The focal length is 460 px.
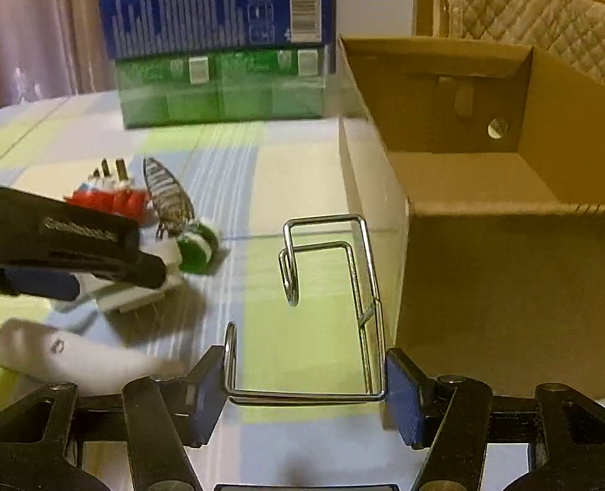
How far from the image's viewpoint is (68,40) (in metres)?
1.339

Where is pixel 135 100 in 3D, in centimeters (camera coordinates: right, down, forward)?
(-21.2, -18.4, 54.8)

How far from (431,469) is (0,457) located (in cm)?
6.7

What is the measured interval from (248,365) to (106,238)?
0.408ft

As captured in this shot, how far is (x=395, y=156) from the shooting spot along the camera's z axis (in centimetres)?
47.9

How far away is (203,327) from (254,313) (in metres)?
0.035

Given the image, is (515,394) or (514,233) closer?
(514,233)

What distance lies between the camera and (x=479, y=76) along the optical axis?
0.433 m

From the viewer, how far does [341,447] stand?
0.218 meters

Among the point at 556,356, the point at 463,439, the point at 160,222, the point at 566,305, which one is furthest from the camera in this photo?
the point at 160,222

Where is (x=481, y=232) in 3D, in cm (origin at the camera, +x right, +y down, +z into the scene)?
(6.2, -0.5, 15.4)

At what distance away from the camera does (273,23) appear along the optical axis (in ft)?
1.634

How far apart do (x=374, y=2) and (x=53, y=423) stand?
105.2cm

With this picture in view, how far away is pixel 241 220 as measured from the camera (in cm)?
39.4

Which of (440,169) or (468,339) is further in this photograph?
(440,169)

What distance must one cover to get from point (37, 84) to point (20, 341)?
61.65 inches

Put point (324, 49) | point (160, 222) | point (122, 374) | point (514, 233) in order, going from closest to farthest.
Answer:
point (514, 233) < point (122, 374) < point (160, 222) < point (324, 49)

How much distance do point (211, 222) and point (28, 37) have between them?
1.481 metres

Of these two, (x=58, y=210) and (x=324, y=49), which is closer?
(x=58, y=210)

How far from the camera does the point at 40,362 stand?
24.5cm

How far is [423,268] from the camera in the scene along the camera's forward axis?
16.4 centimetres

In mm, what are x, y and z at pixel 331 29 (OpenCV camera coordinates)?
(34, -253, 506)

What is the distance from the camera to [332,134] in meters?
0.534
